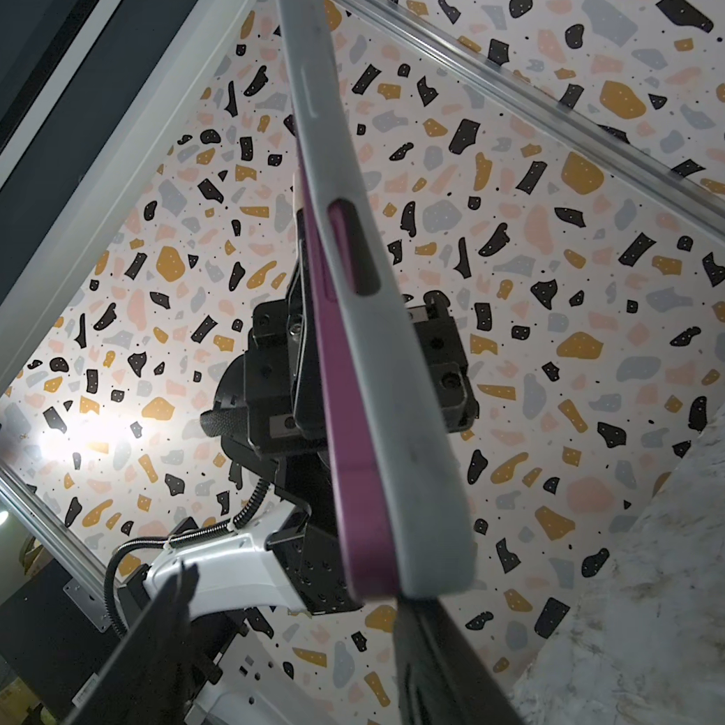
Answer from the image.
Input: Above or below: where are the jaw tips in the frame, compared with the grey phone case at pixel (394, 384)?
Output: below
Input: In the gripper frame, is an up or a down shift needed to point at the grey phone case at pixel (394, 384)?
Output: up
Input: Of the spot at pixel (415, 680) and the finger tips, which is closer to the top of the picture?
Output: the finger tips
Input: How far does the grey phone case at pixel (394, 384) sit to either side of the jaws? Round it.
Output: 2 centimetres right
